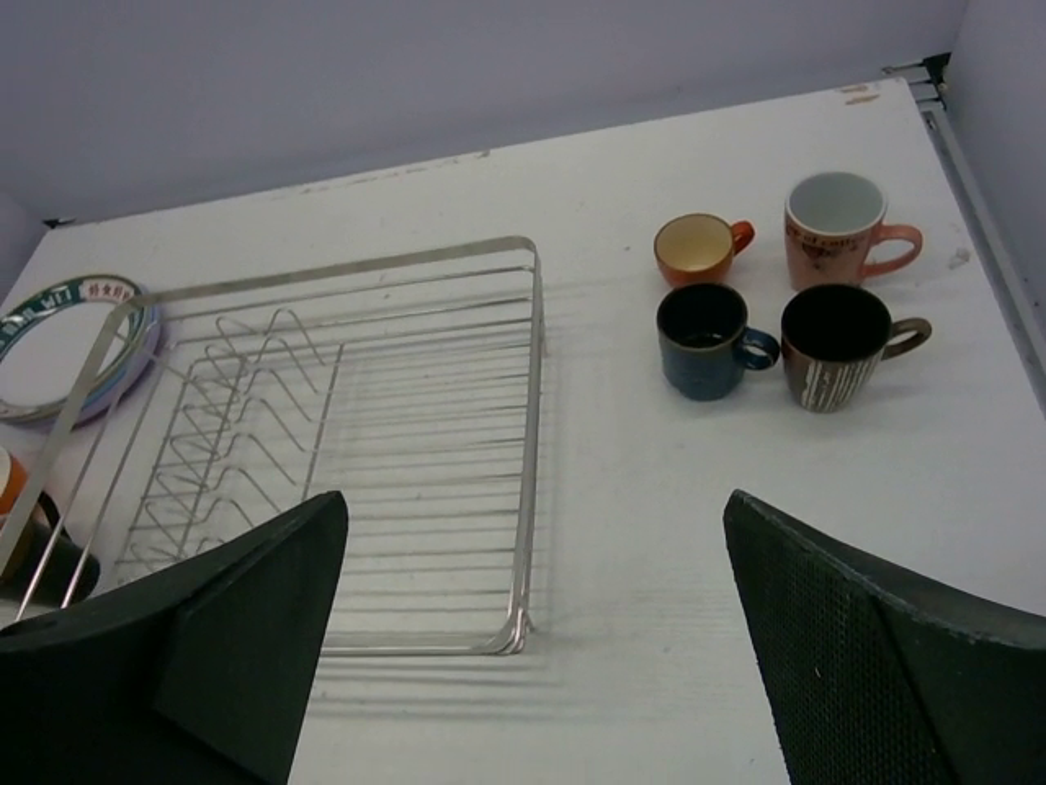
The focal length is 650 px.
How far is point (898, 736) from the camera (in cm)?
7.5
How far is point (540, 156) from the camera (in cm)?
71.5
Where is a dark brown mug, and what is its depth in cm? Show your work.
Location: (837, 327)
Opposite edges: (786, 377), (882, 301)
Apparent span = sqrt((882 - 786)^2 + (377 - 301)^2) = 122 px
True span: about 7.8 cm
Distance = focal length * true span / apparent span = 650 * 7.8 / 122 = 41.6 cm
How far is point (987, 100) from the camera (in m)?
0.583
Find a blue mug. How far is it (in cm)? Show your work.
Location: (716, 342)
Opposite edges: (677, 290), (737, 384)
Apparent span = sqrt((737 - 677)^2 + (384 - 290)^2) = 112 px
True span: about 8.4 cm
Distance = focal length * true span / apparent span = 650 * 8.4 / 112 = 48.8 cm
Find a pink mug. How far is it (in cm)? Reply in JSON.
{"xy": [837, 208], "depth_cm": 48.5}
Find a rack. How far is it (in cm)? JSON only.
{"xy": [376, 380], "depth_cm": 60.3}
